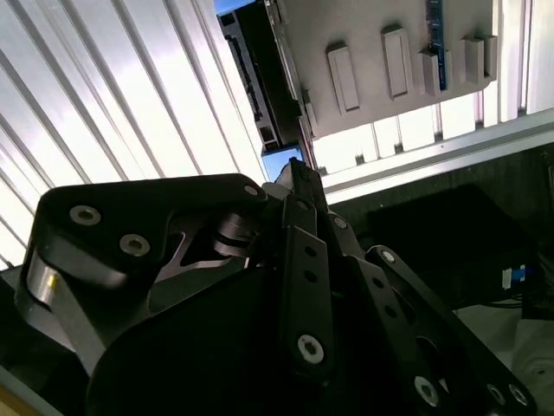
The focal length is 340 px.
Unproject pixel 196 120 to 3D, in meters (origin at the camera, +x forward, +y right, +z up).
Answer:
(0.327, -0.076, 0.081)

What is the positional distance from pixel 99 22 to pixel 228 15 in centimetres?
19.6

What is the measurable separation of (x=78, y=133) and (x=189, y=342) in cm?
33.3

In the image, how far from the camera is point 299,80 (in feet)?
0.977

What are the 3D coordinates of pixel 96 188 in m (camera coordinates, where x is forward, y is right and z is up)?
(0.087, -0.046, 0.004)

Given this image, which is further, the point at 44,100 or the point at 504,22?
the point at 44,100

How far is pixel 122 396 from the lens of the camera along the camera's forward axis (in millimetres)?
53

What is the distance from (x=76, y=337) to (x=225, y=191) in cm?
5.7

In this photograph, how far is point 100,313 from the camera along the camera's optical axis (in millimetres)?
72

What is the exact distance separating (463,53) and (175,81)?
0.819 feet

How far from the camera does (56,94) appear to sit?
1.021ft

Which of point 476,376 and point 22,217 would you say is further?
point 22,217

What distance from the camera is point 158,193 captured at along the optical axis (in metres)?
0.097

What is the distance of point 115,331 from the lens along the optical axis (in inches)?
2.75

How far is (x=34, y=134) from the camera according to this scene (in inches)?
13.05

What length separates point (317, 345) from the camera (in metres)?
0.069

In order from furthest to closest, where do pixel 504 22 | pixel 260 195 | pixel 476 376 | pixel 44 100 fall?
pixel 44 100 → pixel 504 22 → pixel 260 195 → pixel 476 376

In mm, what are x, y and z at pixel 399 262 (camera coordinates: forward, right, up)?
(118, 43, -20)

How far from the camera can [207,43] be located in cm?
29.1

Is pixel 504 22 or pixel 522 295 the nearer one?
pixel 504 22

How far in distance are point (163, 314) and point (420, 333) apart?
6.7cm

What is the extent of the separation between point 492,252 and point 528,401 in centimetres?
105.2

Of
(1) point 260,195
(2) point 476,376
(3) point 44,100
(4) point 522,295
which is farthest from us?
(4) point 522,295
